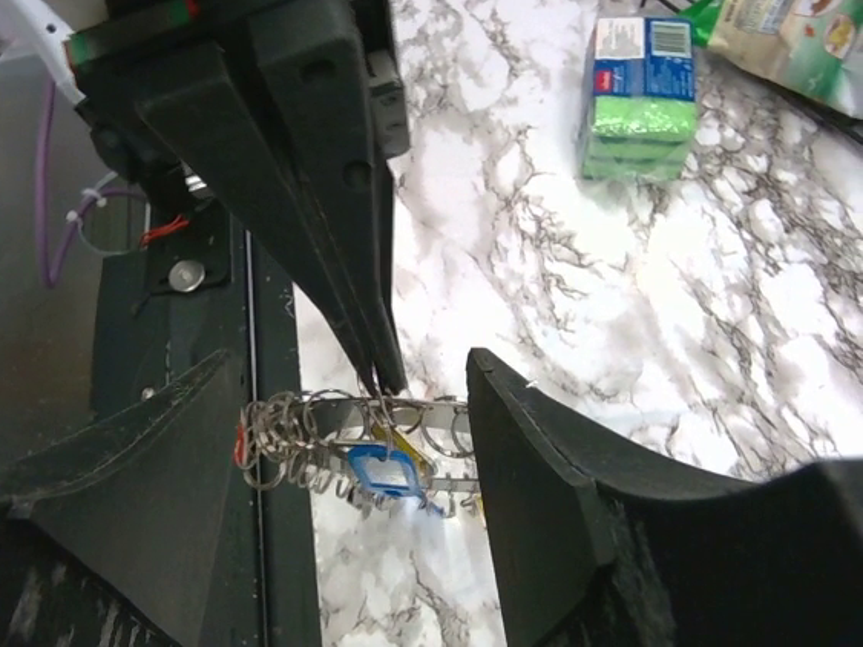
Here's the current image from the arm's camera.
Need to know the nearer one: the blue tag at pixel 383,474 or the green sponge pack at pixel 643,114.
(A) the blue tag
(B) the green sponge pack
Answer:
(A) the blue tag
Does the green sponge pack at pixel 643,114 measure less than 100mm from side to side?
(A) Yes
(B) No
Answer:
(A) Yes
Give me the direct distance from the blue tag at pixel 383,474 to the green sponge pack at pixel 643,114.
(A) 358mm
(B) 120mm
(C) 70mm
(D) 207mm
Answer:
(A) 358mm
